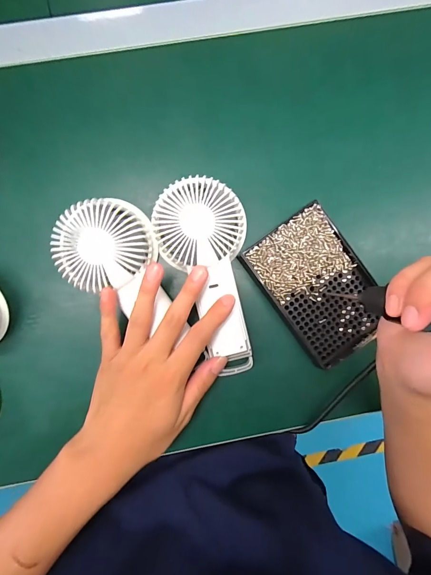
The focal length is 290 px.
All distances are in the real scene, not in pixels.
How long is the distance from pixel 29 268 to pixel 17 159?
10.9 centimetres

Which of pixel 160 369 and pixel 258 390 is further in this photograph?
pixel 258 390

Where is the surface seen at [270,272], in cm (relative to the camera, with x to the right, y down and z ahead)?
(5.1, -1.4, 27.2)

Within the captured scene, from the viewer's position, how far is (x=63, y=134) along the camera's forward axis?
1.016 feet

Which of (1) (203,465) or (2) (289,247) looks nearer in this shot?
(2) (289,247)

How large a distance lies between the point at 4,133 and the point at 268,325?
0.324m

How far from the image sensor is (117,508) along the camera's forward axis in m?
0.283

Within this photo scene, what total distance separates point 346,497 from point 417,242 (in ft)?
3.111

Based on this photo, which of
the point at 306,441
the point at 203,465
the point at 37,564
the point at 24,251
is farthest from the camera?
the point at 306,441

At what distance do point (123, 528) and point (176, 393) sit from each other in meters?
0.146

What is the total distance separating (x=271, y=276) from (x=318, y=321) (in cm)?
6.4

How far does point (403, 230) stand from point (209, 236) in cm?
20.9

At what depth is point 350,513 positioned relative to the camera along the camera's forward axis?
0.880 m

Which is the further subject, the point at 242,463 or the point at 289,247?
the point at 242,463

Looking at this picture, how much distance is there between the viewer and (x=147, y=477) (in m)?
0.313

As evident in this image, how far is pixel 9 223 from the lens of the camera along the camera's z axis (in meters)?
0.290

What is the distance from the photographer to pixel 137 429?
0.235m

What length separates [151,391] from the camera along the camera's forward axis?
0.236 metres

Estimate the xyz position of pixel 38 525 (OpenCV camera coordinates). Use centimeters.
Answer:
(-13.4, 18.1, 22.2)

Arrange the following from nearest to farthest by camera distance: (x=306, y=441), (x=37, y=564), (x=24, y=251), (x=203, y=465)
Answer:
1. (x=37, y=564)
2. (x=24, y=251)
3. (x=203, y=465)
4. (x=306, y=441)

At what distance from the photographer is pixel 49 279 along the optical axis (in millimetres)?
297

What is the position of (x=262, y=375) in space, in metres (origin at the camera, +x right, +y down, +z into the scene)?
(0.048, 0.091, 0.300)

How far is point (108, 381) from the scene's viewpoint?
0.250m
